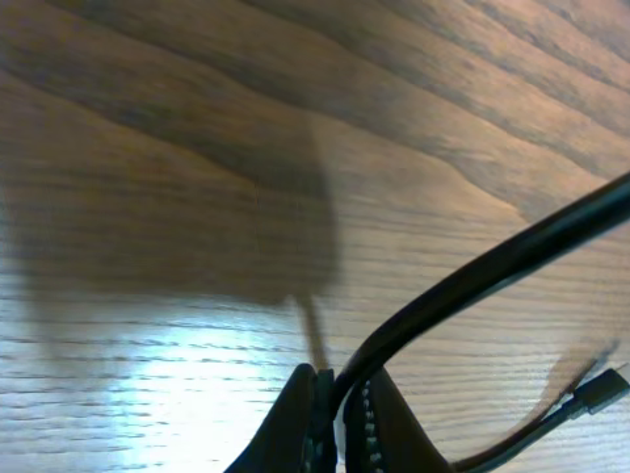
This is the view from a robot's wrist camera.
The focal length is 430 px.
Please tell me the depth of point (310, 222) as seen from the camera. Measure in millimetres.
Approximately 109 mm.
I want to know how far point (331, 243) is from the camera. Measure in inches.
Close to 4.4 in.
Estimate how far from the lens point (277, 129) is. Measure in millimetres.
100 mm.
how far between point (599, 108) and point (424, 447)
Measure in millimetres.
It comes to 124 mm.
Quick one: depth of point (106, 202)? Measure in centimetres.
Roughly 9.3 cm.
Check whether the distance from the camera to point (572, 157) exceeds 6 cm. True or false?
true
